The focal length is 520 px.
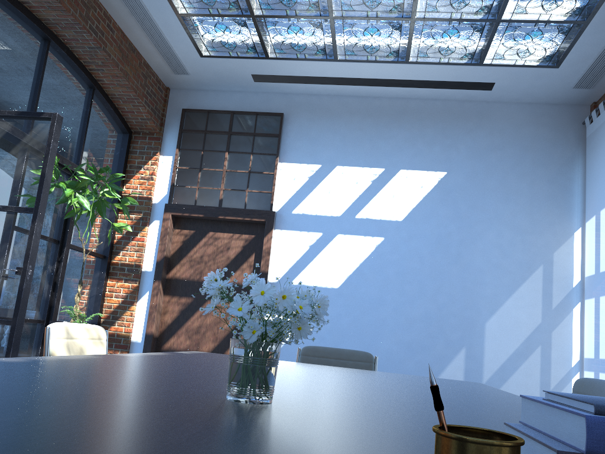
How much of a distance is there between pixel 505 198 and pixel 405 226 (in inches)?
47.1

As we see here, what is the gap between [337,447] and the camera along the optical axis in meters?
0.79

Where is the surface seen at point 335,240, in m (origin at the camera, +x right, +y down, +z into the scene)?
(0.39, -0.08, 6.25)

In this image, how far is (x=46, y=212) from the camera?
5.29 meters

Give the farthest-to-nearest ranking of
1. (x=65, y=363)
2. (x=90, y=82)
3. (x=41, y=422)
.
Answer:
(x=90, y=82) → (x=65, y=363) → (x=41, y=422)

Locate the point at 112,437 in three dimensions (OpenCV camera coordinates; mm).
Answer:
(-253, 252, 698)

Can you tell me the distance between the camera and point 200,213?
6.43 metres

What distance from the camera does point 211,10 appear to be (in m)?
5.13

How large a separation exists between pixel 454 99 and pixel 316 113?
1679mm

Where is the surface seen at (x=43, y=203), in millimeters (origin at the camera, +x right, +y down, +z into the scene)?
(-1935, -335, 3910)

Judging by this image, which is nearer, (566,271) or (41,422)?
(41,422)

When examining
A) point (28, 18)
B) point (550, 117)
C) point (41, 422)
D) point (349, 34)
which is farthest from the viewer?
point (550, 117)

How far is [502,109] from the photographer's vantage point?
6.30 meters

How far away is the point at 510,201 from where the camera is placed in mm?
6083

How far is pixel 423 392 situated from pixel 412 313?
4.07 m

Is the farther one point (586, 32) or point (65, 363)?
point (586, 32)

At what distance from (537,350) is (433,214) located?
1887 mm

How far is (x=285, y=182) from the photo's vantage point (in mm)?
6463

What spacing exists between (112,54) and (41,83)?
2.68 feet

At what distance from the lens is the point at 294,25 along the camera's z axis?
5.23m

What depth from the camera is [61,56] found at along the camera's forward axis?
5.33m

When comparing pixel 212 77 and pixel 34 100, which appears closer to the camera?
pixel 34 100

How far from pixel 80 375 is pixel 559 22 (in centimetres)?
505
